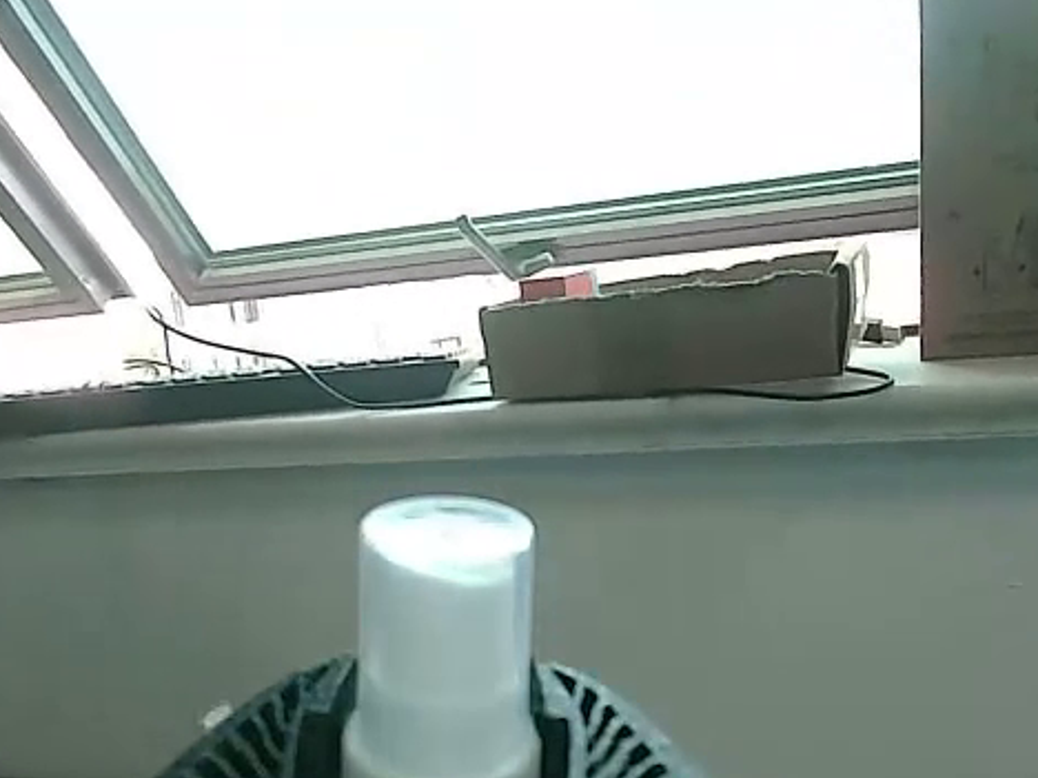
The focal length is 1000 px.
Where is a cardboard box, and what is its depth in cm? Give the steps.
Pixel: (761, 322)
Edges: (672, 277), (689, 391)
Size in pixels = sqrt((689 - 672)^2 + (391 - 277)^2) = 115 px
Actual size: about 5.5 cm
Distance from the camera = focal length * actual size / size in pixels = 1000 * 5.5 / 115 = 47.8 cm
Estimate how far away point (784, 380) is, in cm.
46.7
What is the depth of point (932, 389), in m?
0.454
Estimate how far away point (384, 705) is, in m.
0.114
